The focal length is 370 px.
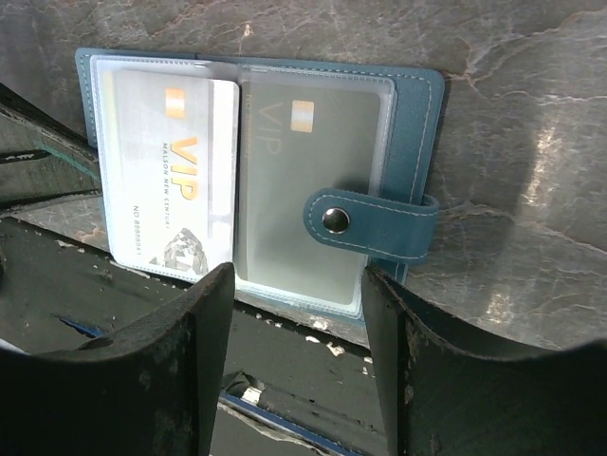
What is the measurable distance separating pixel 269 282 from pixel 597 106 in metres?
0.13

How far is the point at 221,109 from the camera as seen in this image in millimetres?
145

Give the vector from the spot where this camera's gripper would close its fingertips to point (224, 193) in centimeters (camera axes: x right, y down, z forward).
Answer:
(-3.1, -3.3, 0.8)

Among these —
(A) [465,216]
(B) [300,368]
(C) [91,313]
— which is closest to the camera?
(A) [465,216]

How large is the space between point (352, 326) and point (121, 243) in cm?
11.9

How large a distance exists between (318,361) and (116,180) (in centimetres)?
12.8

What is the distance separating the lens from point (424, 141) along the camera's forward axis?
13.0cm

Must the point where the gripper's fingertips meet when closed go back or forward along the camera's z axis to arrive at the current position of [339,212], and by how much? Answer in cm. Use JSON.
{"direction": "back", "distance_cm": 1.9}

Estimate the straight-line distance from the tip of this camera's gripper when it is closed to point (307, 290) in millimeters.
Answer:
17

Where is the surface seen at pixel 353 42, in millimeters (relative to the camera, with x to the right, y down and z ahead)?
(18, -66, 130)

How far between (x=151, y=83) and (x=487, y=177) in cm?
13.3

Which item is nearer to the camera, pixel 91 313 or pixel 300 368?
pixel 300 368

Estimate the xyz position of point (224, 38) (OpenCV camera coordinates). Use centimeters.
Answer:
(-3.2, -7.7, 15.0)

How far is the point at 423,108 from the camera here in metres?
0.13

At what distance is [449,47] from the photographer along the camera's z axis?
0.12m

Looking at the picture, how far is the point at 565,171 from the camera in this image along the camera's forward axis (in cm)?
11.6

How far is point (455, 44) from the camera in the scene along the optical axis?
118mm

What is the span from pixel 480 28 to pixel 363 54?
3.7cm

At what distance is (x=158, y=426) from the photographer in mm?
71

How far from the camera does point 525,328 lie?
0.447 ft

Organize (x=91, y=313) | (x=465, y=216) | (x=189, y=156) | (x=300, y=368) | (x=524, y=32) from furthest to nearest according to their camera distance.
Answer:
1. (x=91, y=313)
2. (x=300, y=368)
3. (x=189, y=156)
4. (x=465, y=216)
5. (x=524, y=32)

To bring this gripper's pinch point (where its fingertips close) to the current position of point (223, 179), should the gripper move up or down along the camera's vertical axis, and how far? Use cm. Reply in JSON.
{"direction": "up", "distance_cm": 3.8}

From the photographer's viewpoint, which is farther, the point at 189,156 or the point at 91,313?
the point at 91,313

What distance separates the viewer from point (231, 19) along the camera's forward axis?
0.15 m

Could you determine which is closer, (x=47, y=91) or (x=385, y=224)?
(x=385, y=224)

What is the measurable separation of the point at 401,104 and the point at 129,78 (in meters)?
0.11

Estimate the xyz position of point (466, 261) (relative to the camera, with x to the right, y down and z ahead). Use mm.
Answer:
(61, 12, 138)
